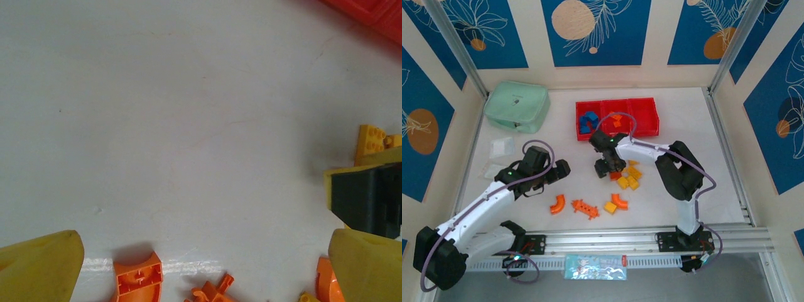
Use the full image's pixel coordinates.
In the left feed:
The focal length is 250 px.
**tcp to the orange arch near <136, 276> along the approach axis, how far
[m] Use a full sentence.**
Projected onto the approach axis, the distance from the fingertips to the orange arch near <136, 276> comes to 0.047 m.

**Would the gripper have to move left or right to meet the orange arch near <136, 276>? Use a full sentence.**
In the photo, the orange arch near <136, 276> is found to the left of the gripper.

